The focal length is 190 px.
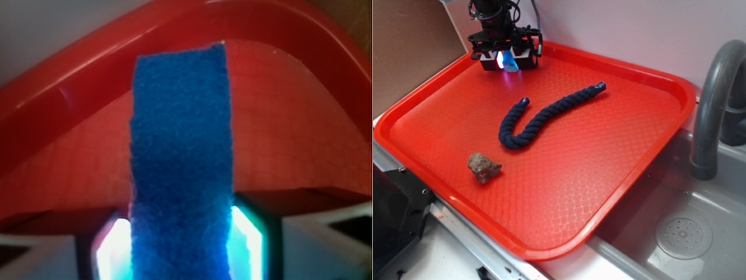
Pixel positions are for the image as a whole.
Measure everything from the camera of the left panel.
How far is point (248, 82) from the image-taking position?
7.9 centimetres

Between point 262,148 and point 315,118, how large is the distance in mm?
28

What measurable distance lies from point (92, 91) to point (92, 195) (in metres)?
0.04

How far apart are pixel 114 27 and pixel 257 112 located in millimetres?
62

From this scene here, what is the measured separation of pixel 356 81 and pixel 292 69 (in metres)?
0.03

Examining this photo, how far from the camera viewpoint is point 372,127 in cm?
7.1

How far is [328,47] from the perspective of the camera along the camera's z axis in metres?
0.07

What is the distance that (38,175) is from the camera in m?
0.07

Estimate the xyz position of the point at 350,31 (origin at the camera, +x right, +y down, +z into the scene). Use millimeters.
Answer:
(70, -45, 67)

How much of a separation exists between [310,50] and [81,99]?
94 millimetres

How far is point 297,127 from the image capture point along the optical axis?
0.251ft

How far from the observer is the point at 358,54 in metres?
0.07

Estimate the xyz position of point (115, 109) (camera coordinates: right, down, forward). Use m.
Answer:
(-0.025, -0.013, 0.076)

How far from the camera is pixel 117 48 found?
6.4cm

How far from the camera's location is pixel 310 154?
75mm

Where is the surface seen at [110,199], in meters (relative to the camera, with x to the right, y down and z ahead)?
(-0.025, 0.021, 0.070)

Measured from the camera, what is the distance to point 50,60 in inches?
2.42

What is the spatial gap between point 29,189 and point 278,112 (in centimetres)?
10.3
